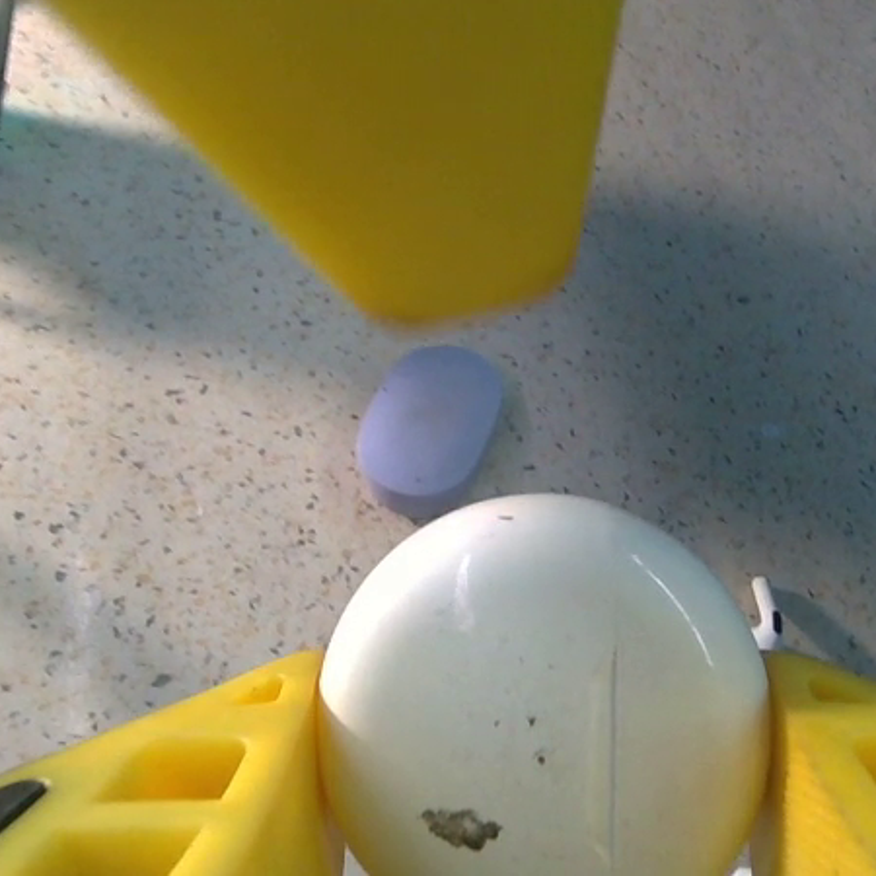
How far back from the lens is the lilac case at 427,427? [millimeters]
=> About 245 millimeters.
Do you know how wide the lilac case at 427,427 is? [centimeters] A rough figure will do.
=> Looks like 4 centimeters.
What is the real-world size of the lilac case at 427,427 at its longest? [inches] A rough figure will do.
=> 2 inches.
